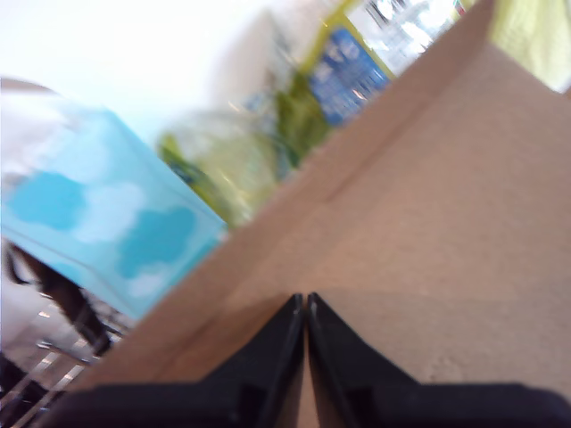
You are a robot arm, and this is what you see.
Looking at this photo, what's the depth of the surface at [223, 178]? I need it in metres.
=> It's 0.358 m away.
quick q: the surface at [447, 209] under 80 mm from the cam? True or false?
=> false
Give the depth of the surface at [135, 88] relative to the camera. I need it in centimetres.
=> I'd estimate 36.6 cm.
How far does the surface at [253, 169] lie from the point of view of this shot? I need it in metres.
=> I'd say 0.350 m.
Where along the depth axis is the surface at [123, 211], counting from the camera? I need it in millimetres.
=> Around 279 mm.
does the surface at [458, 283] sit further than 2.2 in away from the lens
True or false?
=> true
